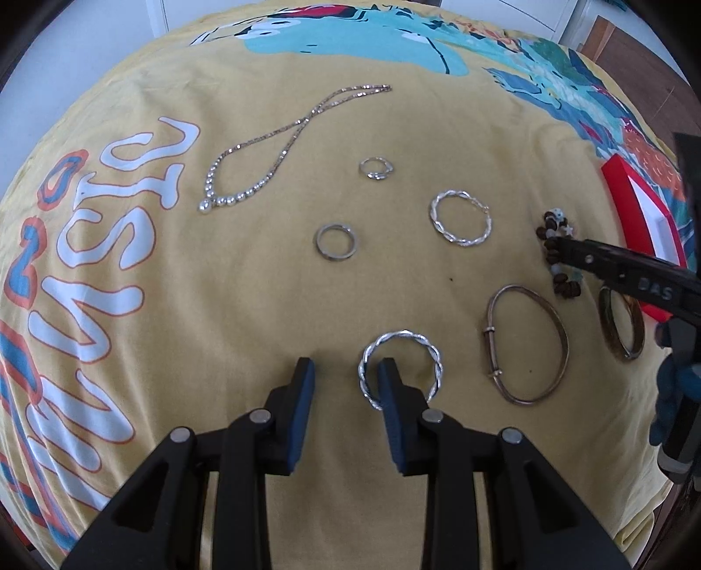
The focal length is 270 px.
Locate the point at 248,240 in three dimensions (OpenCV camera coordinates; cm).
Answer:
(-5.0, -2.8, 12.9)

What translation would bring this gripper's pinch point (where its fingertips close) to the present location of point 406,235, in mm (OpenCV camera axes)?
(32, -67, 9)

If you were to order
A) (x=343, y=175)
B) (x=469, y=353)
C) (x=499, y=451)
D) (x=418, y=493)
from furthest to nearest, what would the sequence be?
(x=343, y=175) → (x=469, y=353) → (x=418, y=493) → (x=499, y=451)

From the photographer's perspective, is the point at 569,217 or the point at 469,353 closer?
the point at 469,353

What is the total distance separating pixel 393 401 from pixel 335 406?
0.03m

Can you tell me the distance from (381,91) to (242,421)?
0.25 metres

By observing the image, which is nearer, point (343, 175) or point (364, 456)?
point (364, 456)

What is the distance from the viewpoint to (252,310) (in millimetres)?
116

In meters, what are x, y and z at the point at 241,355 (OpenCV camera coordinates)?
(-0.045, 0.026, 0.107)

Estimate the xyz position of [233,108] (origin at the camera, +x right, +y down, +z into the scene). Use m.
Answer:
(-0.093, -0.153, 0.167)

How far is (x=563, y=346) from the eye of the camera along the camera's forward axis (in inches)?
4.98

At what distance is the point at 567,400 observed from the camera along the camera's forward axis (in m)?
0.11

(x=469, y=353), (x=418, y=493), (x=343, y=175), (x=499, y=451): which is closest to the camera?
(x=499, y=451)

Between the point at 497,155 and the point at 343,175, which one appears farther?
the point at 497,155

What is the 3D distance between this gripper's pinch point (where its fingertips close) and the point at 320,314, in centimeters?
3.1

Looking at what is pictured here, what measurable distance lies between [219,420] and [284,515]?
0.05 metres

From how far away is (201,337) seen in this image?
0.11 metres

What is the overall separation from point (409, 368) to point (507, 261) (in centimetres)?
9.0

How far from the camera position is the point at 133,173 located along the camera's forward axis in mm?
135

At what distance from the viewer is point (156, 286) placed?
112 millimetres

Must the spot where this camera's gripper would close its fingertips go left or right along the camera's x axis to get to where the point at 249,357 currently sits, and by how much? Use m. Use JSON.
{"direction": "left", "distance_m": 0.042}

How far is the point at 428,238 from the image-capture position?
0.14 m

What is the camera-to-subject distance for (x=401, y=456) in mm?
67

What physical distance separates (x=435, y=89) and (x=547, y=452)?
310mm

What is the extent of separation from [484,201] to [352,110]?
119mm

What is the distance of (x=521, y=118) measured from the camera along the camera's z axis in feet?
0.67

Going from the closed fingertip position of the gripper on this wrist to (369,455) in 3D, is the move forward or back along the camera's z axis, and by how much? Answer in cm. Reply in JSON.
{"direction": "back", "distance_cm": 3.2}
